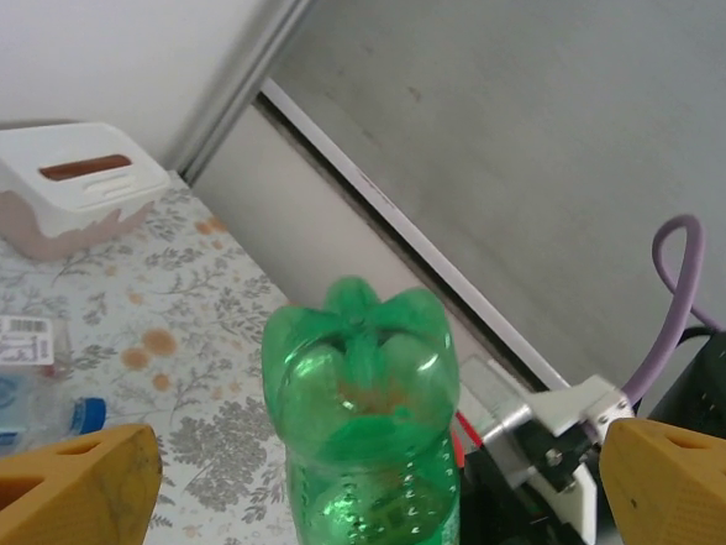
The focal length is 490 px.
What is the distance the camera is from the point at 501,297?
0.780 m

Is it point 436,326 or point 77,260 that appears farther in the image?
point 77,260

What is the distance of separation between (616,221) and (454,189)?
0.240 metres

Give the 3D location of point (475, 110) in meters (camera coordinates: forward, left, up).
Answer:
(0.728, -0.171, 0.245)

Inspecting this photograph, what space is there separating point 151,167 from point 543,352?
0.646m

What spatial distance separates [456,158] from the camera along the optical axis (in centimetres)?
75.7

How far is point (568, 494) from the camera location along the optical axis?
0.207 m

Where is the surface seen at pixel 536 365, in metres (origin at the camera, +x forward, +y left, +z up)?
(0.772, -0.277, -0.148)

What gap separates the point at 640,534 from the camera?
8.2 centimetres

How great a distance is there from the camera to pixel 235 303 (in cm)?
71.5

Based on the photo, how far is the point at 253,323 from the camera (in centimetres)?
71.2

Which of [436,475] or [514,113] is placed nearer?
[436,475]

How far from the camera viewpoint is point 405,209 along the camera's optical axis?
2.657 ft

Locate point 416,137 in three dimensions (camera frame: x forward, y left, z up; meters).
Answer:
(0.773, -0.086, 0.216)

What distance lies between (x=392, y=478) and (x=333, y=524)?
2.4 cm

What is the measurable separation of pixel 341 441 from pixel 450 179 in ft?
2.246

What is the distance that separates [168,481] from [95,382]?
0.124 meters

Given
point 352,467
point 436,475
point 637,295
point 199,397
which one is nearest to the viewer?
point 352,467

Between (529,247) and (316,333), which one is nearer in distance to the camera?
(316,333)

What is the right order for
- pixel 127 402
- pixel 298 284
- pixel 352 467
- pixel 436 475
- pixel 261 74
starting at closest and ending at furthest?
pixel 352 467 < pixel 436 475 < pixel 127 402 < pixel 261 74 < pixel 298 284

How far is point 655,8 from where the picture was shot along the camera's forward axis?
61.4 centimetres

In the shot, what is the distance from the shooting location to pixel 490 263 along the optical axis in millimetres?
775

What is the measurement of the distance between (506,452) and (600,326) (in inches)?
24.59
